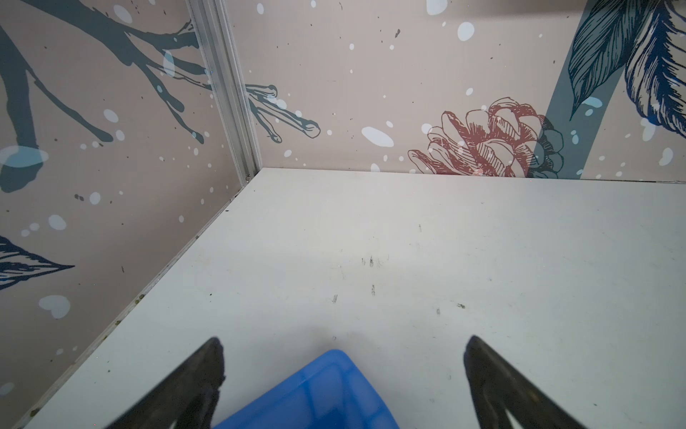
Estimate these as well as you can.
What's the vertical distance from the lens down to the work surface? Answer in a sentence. The lens's height over the work surface is 20.6 centimetres.
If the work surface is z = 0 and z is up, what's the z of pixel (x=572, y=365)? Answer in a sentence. Relative to the work surface, the height of pixel (x=572, y=365) is 0.0 centimetres.
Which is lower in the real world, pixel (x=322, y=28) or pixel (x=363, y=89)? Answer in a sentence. The one that's lower is pixel (x=363, y=89).
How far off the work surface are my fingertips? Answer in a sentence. To bring its tips level with the work surface, the hand must descend 11.1 centimetres.
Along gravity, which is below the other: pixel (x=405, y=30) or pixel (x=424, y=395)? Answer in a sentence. The one that's lower is pixel (x=424, y=395).
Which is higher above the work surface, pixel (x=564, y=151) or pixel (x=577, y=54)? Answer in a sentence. Of pixel (x=564, y=151) and pixel (x=577, y=54), pixel (x=577, y=54) is higher.
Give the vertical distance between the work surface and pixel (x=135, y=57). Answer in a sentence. Pixel (x=135, y=57) is 19.3 centimetres above the work surface.
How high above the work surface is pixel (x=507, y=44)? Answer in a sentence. Relative to the work surface, the height of pixel (x=507, y=44) is 18.1 centimetres.
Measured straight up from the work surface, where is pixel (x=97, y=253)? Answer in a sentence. Measured up from the work surface, pixel (x=97, y=253) is at 2.8 centimetres.
